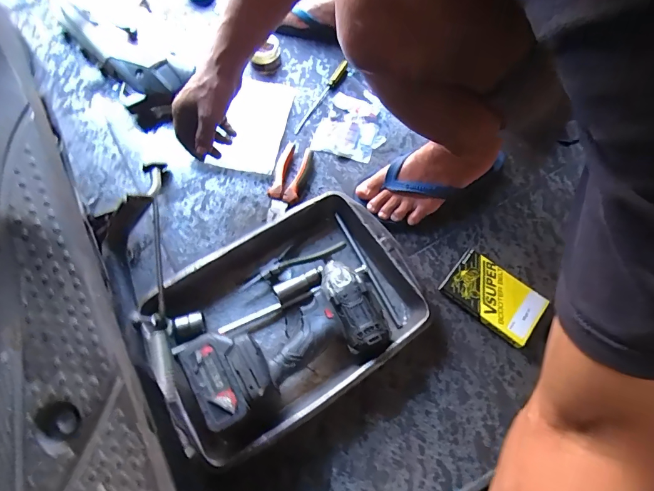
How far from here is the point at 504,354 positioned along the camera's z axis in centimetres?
51.9

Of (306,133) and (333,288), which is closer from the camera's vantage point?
(333,288)

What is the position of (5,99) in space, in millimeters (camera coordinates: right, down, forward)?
(-188, -85, 214)

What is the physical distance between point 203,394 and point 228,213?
0.938 ft

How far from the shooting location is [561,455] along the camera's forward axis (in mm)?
255

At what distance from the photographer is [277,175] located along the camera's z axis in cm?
59.9

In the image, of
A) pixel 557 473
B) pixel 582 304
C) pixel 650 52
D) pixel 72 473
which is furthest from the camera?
pixel 557 473

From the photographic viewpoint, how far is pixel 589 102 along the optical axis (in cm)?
17.5

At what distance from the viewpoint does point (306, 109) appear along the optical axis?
683mm

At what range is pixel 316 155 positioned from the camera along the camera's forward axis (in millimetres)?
642

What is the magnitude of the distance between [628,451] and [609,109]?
0.203 m

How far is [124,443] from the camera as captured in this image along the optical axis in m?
0.189

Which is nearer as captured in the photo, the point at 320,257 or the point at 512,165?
the point at 320,257

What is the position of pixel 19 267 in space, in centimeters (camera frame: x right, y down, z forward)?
(-16.7, 1.2, 19.9)

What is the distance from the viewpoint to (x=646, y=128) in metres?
0.164

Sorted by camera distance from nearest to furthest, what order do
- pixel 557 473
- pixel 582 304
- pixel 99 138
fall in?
pixel 582 304 → pixel 557 473 → pixel 99 138

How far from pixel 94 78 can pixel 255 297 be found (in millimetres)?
542

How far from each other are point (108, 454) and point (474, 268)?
488mm

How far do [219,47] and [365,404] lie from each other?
49.4 centimetres

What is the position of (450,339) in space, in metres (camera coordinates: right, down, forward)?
(0.175, 0.133, 0.526)

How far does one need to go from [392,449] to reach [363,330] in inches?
6.26

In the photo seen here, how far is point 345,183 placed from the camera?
0.622m

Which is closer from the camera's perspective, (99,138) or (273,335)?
(273,335)
